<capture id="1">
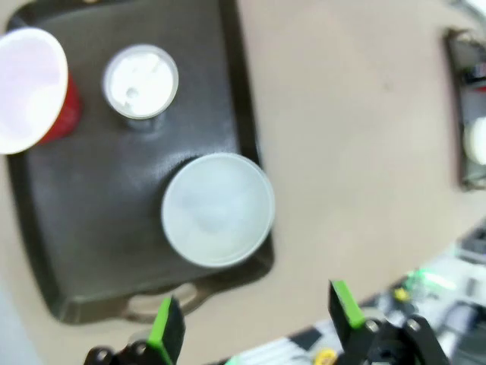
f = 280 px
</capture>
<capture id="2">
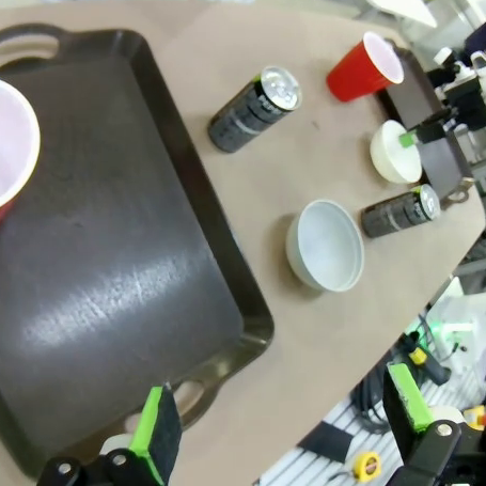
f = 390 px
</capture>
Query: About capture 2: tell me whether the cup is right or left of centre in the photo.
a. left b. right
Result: b
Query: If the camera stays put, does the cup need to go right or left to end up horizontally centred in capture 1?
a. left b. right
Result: b
